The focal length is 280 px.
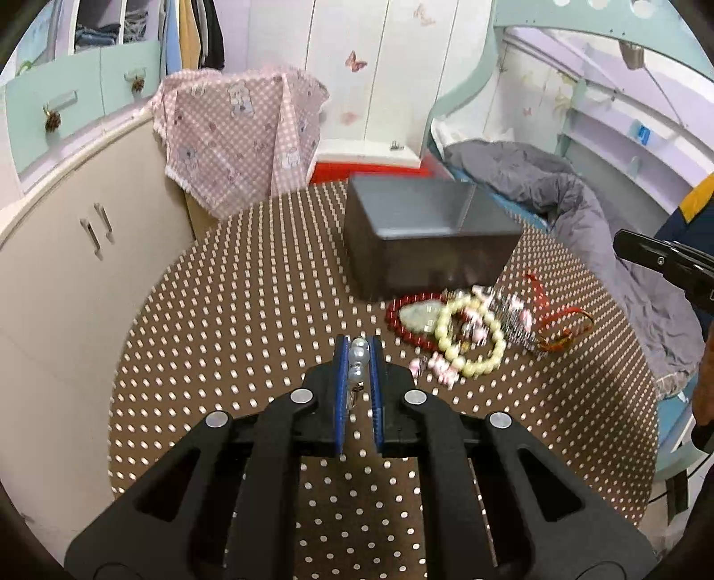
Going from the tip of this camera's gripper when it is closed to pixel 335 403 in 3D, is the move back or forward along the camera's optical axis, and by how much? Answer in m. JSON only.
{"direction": "back", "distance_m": 0.052}

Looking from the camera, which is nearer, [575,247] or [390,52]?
[575,247]

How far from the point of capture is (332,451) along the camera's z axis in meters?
0.065

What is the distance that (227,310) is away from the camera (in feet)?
0.649

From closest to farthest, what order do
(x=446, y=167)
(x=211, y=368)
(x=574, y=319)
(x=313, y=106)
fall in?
(x=211, y=368)
(x=574, y=319)
(x=313, y=106)
(x=446, y=167)

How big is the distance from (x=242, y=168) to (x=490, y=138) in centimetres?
156.1

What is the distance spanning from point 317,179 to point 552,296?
49.57 inches

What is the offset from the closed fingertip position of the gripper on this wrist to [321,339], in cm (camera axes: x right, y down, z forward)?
(-2.6, 1.0, 6.2)

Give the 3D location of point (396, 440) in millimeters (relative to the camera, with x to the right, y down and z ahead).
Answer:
(10, 45, 65)

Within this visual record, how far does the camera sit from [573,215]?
773 mm

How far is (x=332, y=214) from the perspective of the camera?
0.308 meters

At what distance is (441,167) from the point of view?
1.375 m

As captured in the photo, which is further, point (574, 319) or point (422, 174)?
point (422, 174)

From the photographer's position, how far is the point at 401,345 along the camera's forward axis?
0.643 feet

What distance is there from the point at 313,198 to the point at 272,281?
5.70 inches

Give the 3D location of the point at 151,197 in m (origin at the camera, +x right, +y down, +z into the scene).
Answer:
(-0.682, -0.259, 0.696)

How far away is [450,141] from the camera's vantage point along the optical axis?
135.0 centimetres

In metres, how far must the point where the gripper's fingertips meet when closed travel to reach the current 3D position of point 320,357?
0.062

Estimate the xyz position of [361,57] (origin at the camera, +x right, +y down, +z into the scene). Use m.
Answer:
(0.018, -1.197, 1.167)

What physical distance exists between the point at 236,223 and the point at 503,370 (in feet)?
0.973

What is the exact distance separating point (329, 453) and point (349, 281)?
178 mm

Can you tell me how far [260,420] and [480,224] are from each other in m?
0.205

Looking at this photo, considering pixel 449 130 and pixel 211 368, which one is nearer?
pixel 211 368

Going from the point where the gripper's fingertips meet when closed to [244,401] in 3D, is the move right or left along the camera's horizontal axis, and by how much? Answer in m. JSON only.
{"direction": "left", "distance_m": 0.071}

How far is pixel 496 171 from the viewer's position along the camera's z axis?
1.135 meters

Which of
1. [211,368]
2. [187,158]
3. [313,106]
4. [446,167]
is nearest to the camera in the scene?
[211,368]

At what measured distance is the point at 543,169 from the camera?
118.8 centimetres
